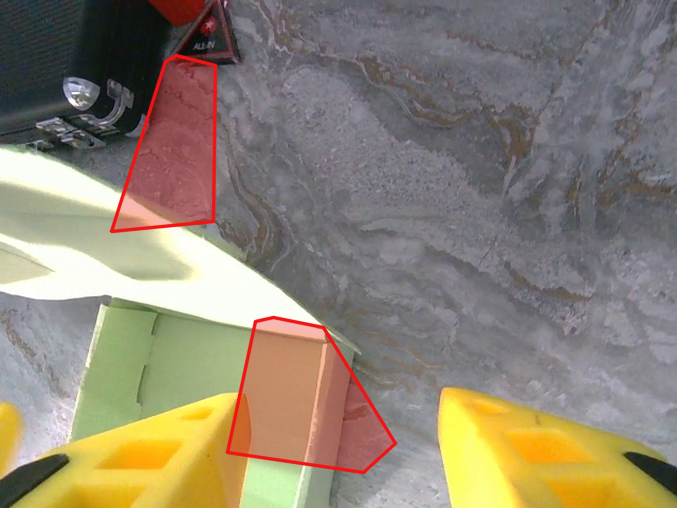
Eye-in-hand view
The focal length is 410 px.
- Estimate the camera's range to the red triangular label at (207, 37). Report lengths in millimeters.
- 313mm
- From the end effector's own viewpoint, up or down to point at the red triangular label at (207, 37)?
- up
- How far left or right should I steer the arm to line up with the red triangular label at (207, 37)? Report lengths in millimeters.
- 102mm left
